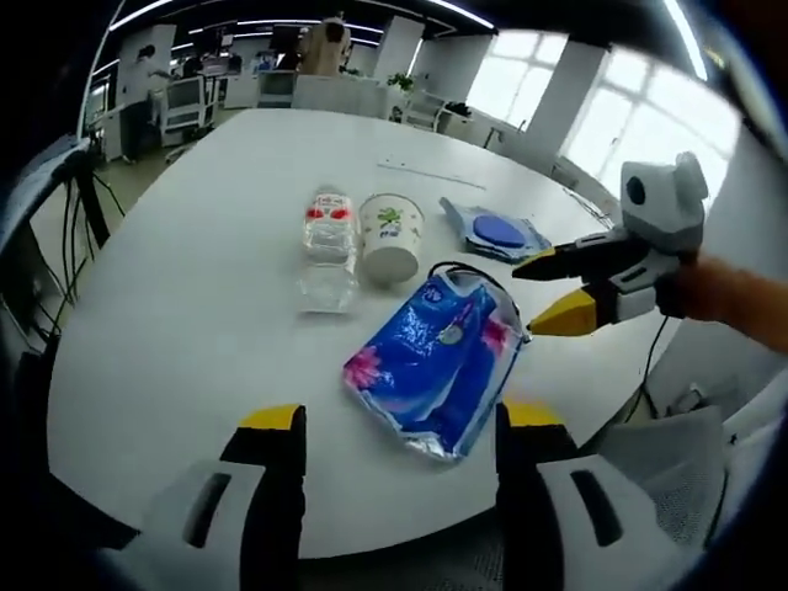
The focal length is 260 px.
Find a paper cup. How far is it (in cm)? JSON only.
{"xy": [392, 237], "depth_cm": 23.3}
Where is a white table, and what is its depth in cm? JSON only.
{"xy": [185, 308], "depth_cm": 17.2}
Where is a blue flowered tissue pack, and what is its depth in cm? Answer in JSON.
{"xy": [431, 363], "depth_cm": 18.5}
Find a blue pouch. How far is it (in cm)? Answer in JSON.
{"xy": [499, 234], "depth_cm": 40.3}
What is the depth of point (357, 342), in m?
0.21
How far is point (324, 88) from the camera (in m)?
0.84
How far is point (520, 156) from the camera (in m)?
1.62
